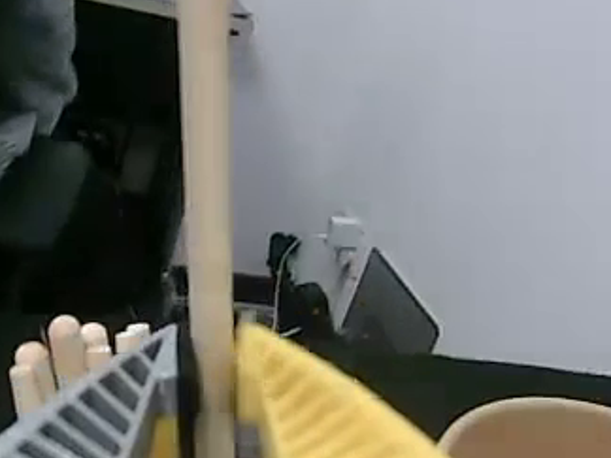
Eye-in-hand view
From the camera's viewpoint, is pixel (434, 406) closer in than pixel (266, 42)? Yes
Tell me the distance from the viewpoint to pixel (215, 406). 130 millimeters
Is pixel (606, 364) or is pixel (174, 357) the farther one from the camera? Pixel (606, 364)
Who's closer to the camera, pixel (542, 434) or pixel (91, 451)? Pixel (91, 451)
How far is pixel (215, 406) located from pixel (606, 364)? 913 millimeters
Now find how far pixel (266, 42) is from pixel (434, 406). 1211 millimeters
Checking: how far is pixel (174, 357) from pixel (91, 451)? 24 millimeters
